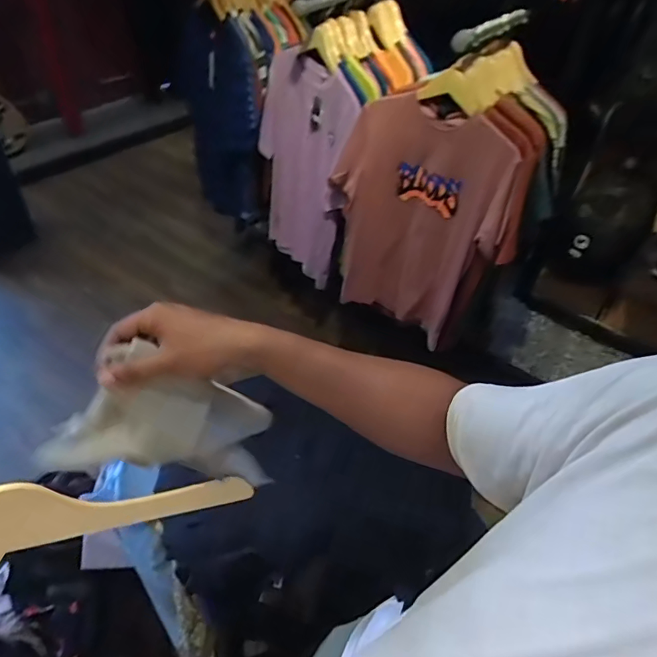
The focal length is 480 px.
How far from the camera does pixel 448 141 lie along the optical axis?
3.917 feet

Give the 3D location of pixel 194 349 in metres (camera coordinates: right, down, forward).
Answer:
(-0.123, 0.019, 0.441)

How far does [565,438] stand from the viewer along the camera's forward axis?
330 millimetres

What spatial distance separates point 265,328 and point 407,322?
1.25m

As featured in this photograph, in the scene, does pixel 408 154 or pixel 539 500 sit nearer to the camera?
pixel 539 500

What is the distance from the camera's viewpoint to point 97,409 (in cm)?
45.6

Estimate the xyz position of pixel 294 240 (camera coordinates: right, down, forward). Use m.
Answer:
(-0.131, -0.343, 1.871)

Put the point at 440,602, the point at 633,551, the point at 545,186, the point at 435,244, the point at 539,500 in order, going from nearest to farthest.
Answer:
the point at 633,551
the point at 539,500
the point at 440,602
the point at 545,186
the point at 435,244

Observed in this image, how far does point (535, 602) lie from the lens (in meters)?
0.27

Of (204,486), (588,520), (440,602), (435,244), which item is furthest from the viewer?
(435,244)

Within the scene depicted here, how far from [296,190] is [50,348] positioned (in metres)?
1.21

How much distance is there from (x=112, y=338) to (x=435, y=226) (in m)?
1.12

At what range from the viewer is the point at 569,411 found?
340mm

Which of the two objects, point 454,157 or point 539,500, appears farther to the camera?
point 454,157

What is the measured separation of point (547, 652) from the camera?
25.0cm

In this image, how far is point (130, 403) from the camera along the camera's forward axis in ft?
1.50

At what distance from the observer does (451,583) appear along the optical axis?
1.231 ft

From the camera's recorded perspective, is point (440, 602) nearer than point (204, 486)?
Yes

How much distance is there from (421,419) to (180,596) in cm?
97.6

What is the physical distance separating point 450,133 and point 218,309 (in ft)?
4.80

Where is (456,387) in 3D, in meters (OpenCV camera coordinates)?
(0.131, 0.060, 0.489)

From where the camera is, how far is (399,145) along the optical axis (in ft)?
4.19

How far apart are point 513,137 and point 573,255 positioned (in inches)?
33.87
